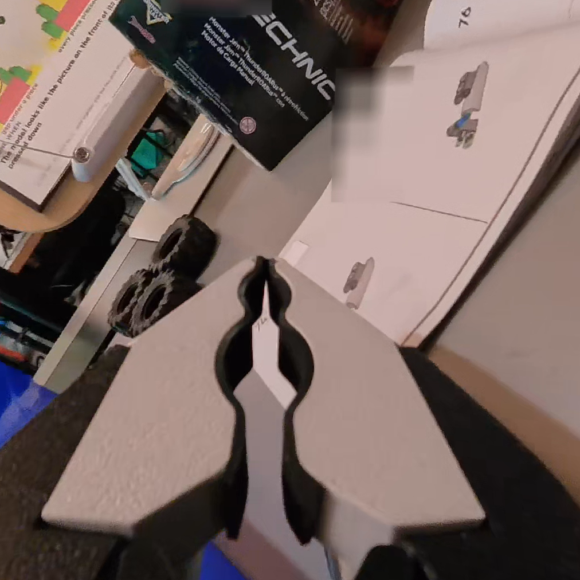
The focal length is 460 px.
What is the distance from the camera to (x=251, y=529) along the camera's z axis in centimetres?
18.1

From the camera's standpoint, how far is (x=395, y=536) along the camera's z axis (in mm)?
63

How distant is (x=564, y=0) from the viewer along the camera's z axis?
202 mm

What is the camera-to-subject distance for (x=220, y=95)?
0.312 meters

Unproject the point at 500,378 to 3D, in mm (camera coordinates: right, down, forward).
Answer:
(64, 28, 145)

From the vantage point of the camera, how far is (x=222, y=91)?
1.019 ft

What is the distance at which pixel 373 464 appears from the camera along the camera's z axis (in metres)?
0.072

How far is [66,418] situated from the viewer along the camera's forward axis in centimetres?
7.7

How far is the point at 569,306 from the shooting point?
5.61 inches

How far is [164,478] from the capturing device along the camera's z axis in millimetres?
68

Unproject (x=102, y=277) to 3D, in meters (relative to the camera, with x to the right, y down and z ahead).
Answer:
(-0.228, -0.014, 0.546)
